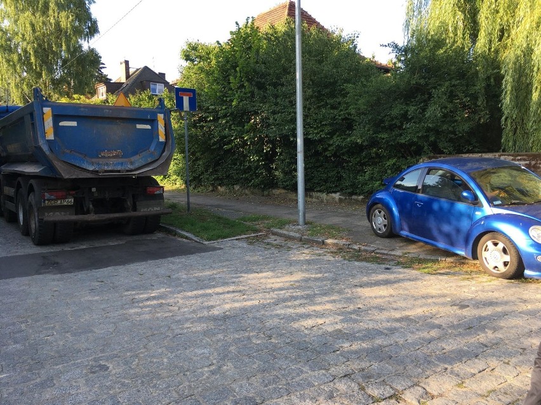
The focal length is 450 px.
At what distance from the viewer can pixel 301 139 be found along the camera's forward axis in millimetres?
9906

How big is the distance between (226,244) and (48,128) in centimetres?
390

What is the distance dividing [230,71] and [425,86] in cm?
706

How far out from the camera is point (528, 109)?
10.2 m

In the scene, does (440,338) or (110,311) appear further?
(110,311)

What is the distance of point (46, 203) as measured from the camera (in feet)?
28.1

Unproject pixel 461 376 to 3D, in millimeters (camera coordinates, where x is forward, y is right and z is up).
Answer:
(3375, 1420, -1295)

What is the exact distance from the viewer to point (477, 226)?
612cm

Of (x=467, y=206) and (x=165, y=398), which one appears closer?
(x=165, y=398)

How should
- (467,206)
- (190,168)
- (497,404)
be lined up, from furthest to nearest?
(190,168) → (467,206) → (497,404)

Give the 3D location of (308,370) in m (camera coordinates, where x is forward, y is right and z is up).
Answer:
(3.51, 0.30, -1.30)

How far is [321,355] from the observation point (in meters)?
3.77

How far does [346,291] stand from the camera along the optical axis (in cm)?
555

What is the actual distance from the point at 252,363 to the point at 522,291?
3583mm

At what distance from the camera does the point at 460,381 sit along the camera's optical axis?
129 inches

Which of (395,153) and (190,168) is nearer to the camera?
(395,153)

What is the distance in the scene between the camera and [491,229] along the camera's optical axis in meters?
5.92

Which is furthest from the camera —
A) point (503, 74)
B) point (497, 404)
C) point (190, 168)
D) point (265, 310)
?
point (190, 168)

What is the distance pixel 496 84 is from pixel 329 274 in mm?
7612

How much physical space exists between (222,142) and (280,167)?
129 inches

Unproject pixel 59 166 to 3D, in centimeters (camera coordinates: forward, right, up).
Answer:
(823, -383, 66)

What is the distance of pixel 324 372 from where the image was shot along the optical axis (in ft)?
11.4

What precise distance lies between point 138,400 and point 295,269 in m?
3.87
